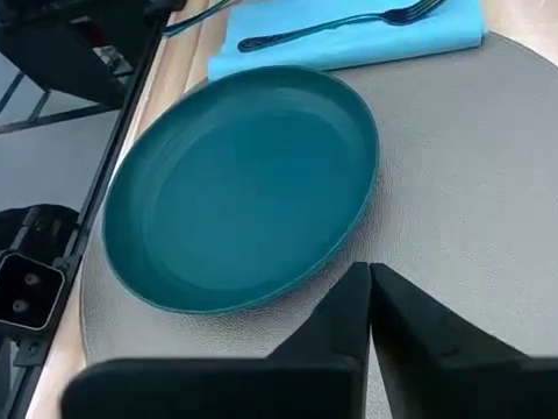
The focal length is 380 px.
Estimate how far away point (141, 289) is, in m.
0.23
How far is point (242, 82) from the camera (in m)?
0.31
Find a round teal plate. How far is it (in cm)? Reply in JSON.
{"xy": [240, 191], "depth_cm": 27.4}
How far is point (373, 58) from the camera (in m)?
0.31
